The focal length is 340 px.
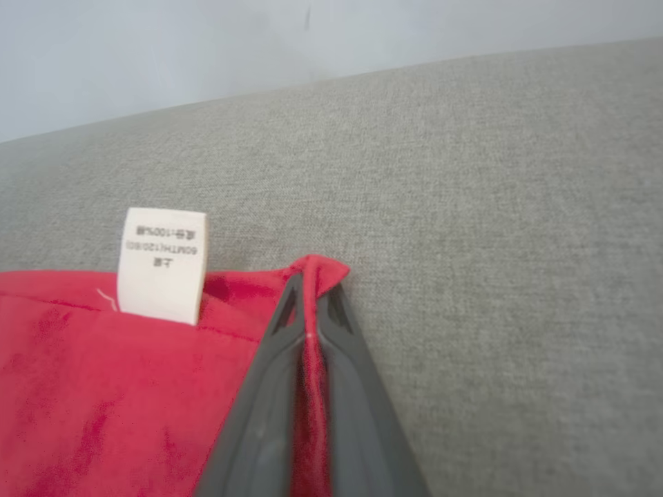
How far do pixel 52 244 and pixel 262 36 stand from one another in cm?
33.0

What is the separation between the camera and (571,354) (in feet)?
0.263

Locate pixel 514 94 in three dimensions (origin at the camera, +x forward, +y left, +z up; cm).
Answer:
(16.5, -8.6, 7.3)

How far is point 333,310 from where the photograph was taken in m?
0.088

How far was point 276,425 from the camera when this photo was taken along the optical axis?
0.197 ft

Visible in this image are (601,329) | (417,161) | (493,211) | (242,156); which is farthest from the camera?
(242,156)

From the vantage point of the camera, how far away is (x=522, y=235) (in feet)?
0.348

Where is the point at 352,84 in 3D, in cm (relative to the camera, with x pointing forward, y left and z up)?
(21.9, -1.3, 10.2)

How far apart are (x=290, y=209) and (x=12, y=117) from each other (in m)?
0.660

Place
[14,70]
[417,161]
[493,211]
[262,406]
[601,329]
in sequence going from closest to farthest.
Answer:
1. [262,406]
2. [601,329]
3. [493,211]
4. [417,161]
5. [14,70]

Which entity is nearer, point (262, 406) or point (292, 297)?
point (262, 406)

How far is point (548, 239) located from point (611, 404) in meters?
0.049

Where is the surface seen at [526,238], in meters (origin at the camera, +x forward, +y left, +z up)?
(0.105, -0.060, 0.003)

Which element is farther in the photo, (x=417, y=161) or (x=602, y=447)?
(x=417, y=161)

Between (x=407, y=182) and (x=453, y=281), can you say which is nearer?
(x=453, y=281)

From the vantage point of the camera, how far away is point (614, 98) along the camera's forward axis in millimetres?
147

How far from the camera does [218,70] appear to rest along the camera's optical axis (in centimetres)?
42.3

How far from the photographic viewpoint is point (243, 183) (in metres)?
0.160

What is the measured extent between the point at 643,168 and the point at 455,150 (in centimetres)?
6.3

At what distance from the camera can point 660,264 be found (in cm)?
9.0

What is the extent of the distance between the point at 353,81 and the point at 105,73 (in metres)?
0.408

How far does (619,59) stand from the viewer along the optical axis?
0.564 feet
